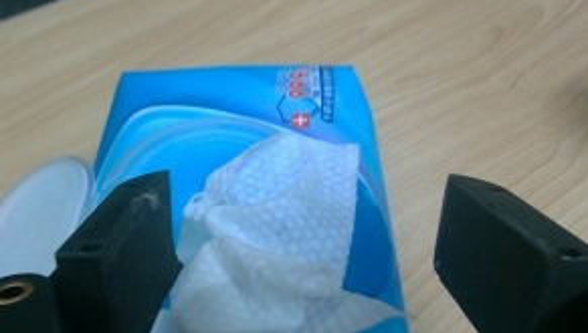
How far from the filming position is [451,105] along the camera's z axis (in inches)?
11.00

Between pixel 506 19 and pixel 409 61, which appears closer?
pixel 409 61

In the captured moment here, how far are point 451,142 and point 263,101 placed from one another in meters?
0.131

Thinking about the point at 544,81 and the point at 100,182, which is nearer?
the point at 100,182

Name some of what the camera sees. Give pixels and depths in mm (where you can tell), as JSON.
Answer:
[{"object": "pack", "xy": [324, 99], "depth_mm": 185}, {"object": "crumpled white wipe", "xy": [283, 241]}]

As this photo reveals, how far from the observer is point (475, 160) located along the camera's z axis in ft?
0.825

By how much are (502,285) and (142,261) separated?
0.066 metres

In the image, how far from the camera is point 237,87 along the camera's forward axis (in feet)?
0.617

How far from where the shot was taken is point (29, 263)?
0.478 ft

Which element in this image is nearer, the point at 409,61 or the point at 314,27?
the point at 409,61

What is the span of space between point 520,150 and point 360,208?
0.482ft

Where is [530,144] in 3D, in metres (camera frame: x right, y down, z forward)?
(0.134, -0.012, 0.259)

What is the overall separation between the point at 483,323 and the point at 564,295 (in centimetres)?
2.0

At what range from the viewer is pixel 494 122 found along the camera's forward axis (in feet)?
0.885

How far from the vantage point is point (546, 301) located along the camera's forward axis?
0.229ft

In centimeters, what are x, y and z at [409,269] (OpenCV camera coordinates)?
(5.4, 4.9, 21.0)

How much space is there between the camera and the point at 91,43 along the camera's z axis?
1.078ft

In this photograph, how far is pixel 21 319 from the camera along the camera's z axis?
5.7cm
